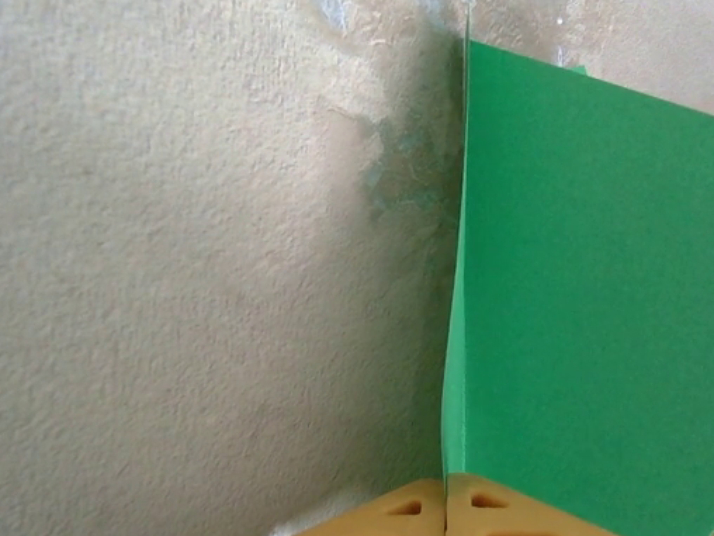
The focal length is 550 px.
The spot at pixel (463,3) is 0.0 inches above the table.
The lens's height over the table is 3.1 inches.
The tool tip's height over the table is 0.8 inches.
